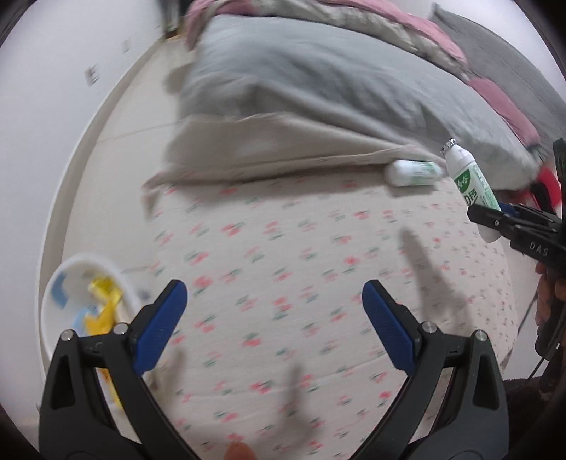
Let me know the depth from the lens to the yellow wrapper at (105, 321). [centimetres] 15.1 centimetres.
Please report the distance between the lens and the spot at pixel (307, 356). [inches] 6.5 inches.
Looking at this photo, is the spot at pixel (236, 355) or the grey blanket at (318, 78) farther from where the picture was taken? The grey blanket at (318, 78).
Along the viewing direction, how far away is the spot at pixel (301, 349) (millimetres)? 169 millimetres.
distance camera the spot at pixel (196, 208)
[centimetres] 21.9 centimetres.
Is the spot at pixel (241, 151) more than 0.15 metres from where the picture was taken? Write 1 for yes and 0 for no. 1
